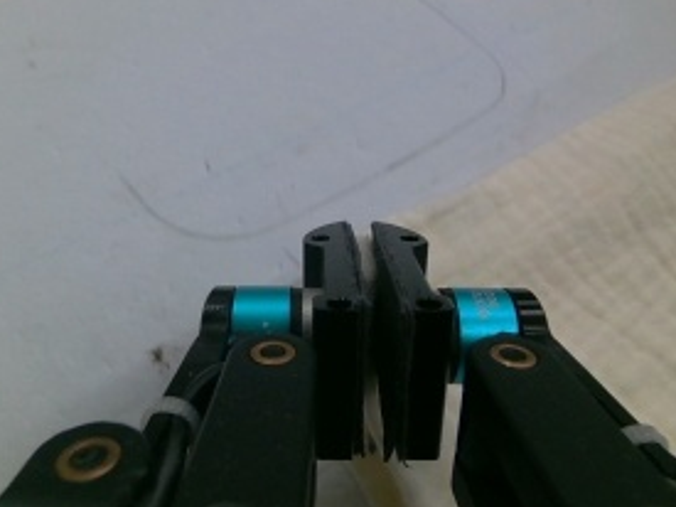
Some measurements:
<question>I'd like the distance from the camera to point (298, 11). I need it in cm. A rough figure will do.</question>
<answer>21</answer>
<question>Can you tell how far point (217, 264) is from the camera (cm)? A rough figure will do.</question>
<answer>14</answer>
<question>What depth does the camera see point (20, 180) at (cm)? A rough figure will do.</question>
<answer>14</answer>
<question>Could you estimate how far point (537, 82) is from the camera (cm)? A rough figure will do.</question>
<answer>20</answer>
